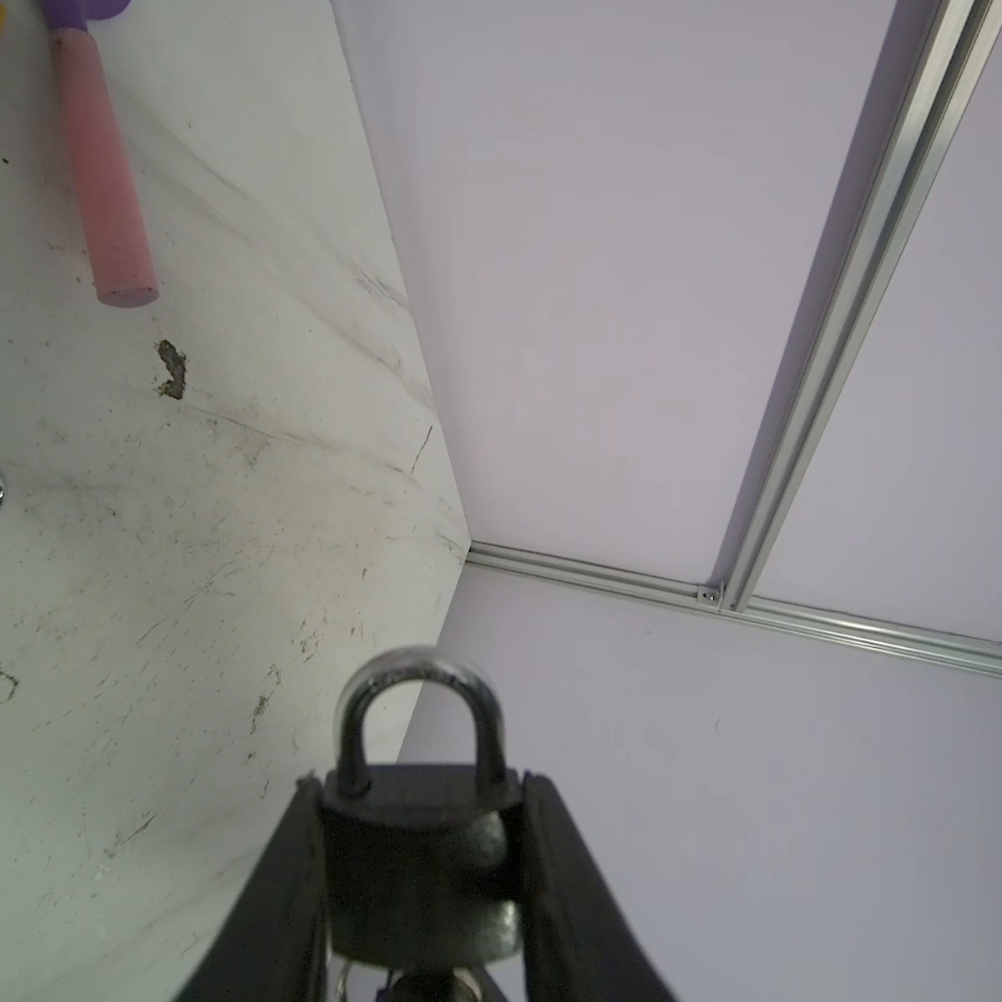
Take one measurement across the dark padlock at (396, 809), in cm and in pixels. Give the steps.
Actual span ≈ 3.1 cm
Opposite edges: (320, 809), (520, 810)
Span in pixels = √((520 - 320)² + (810 - 809)²) = 200 px
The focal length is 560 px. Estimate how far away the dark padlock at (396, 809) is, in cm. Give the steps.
Distance from the camera = focal length × actual span / span in pixels = 560 × 3.1 / 200 = 8.7 cm
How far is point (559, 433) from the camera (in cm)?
68.4
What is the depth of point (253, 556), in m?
0.408
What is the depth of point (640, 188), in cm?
44.9
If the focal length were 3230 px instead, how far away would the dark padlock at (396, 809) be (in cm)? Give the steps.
Distance from the camera = focal length × actual span / span in pixels = 3230 × 3.1 / 200 = 50.1 cm
